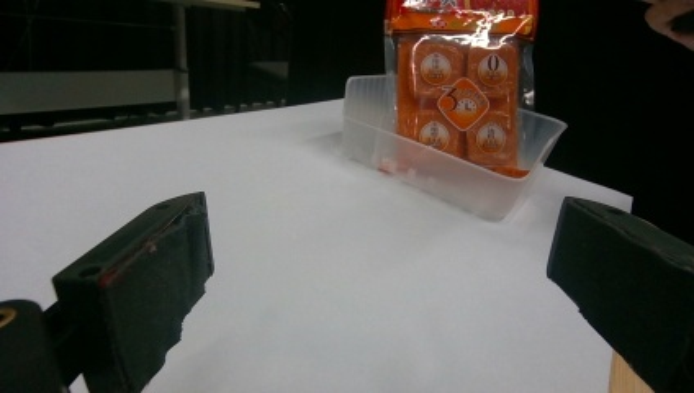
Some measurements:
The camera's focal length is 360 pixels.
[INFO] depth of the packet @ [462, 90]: 39.2 cm
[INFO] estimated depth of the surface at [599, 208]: 8.3 cm
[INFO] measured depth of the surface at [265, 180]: 36.1 cm
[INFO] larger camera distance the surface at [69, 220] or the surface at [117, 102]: the surface at [117, 102]
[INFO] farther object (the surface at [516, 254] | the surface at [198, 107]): the surface at [198, 107]
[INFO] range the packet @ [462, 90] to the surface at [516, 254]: 18.6 cm
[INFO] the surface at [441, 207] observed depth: 37.3 cm
